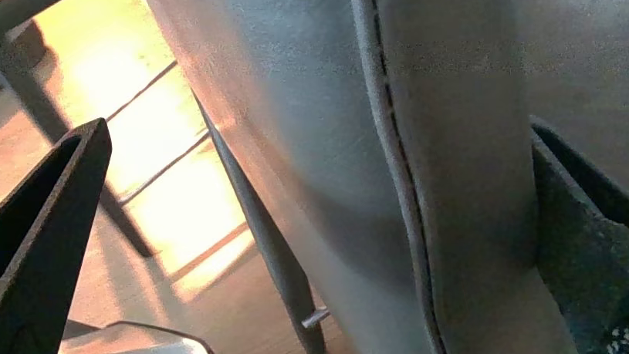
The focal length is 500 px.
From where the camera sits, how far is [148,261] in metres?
0.963

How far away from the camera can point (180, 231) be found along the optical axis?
39.36 inches

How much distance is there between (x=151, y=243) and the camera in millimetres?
995

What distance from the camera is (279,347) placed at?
78.5 centimetres

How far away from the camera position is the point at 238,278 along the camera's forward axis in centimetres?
89.0

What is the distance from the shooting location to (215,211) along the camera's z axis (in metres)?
1.015

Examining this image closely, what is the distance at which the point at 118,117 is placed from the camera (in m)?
1.344

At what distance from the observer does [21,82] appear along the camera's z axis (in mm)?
701
